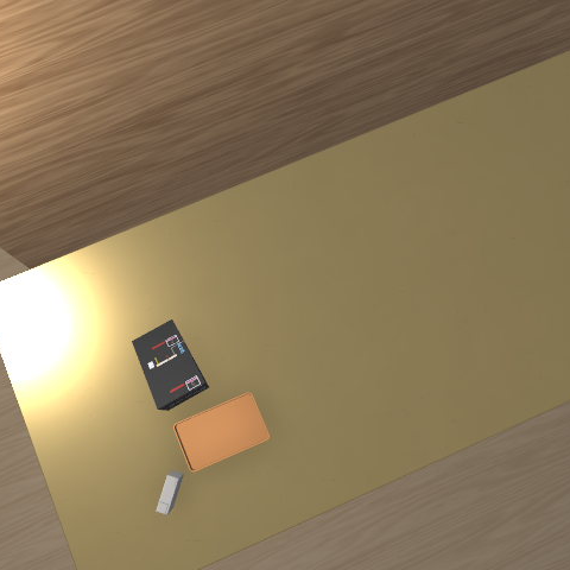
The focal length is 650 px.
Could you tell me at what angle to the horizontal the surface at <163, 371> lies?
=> roughly 48 degrees
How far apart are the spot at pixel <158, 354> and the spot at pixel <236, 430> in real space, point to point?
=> roughly 167 mm
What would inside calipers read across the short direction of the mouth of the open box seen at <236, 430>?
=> roughly 72 mm
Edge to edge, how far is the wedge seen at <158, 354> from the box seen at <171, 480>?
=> roughly 88 mm
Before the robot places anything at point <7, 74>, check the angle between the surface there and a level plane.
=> roughly 90 degrees
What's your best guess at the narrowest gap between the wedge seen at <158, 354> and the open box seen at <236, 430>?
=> roughly 23 mm
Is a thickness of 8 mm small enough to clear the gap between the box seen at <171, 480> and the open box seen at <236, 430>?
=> yep
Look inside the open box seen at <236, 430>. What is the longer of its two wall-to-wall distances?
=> roughly 123 mm
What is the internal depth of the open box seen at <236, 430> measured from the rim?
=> roughly 28 mm
